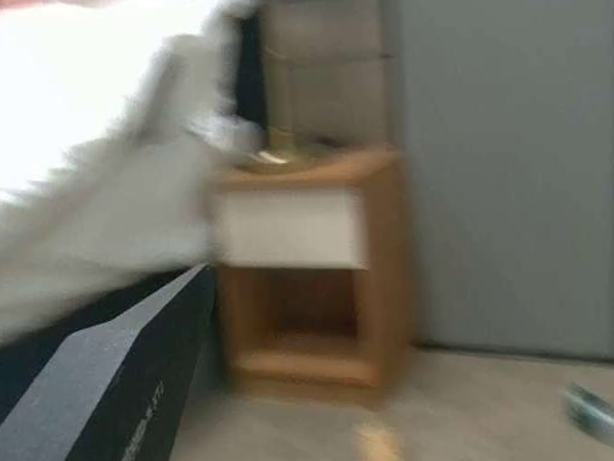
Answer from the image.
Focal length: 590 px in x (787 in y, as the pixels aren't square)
Please report the distance between the lens and point (159, 43). Reply in plain English.
Answer: Close to 4.2 feet.
How far away does point (404, 336) sit from the point where this was shot? Reply in plain English.
Answer: That's 4.9 feet.
Assess if point (494, 203) is at a larger distance from the camera than point (330, 310). True or false?
Answer: False
How distant is point (494, 203) from point (404, 336)? Reply in plain English.
Answer: It's about 1.2 feet.
Distance from camera to point (254, 307): does it exceed 10 feet? True or false?
Answer: False
How far is point (237, 309) located from point (330, 310)? Reply in plain English.
Answer: Roughly 1.0 feet.
What's the depth of point (237, 309) in this frame? Reply in plain English.
Answer: That's 5.1 feet.
How much distance separates the camera from point (421, 298)? Reply in plain English.
Answer: Looks like 5.0 feet.
